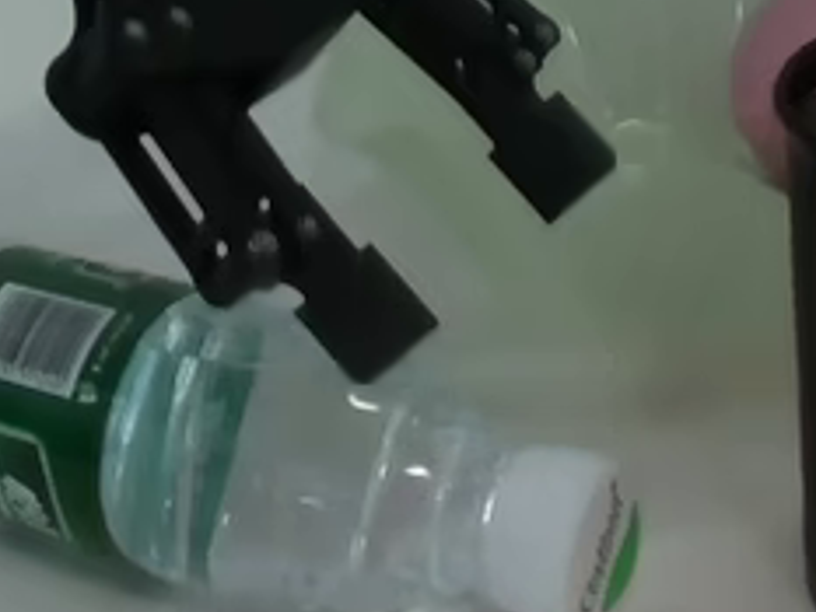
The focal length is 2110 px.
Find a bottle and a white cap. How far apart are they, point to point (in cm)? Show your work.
Bottle: at (173, 435), depth ≈ 41.8 cm
White cap: at (562, 536), depth ≈ 38.0 cm
Difference across the image ≈ 7.1 cm
Depth difference = 41.8 − 38.0 = 3.8 cm
Total distance = √(difference across the image² + depth difference²) = √(7.1² + 3.8²) = 8.1 cm
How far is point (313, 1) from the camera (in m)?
0.373
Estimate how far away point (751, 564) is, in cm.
42.8
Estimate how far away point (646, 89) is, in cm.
62.0
